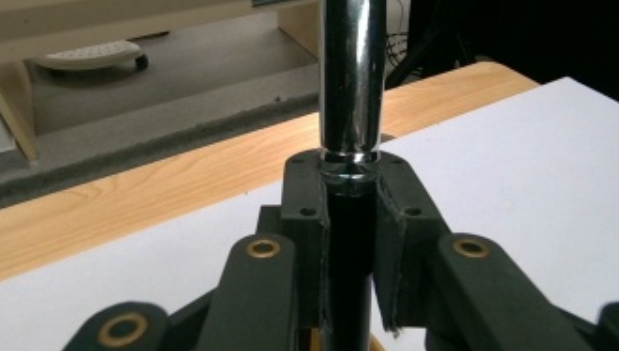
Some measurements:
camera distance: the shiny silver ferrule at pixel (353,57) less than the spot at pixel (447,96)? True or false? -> True
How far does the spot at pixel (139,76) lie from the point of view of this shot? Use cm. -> 166.1 centimetres
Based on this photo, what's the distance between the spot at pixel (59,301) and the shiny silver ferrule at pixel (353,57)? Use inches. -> 10.0 inches
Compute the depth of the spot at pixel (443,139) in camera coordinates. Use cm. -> 37.8 centimetres
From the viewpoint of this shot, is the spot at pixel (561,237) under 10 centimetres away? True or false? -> False
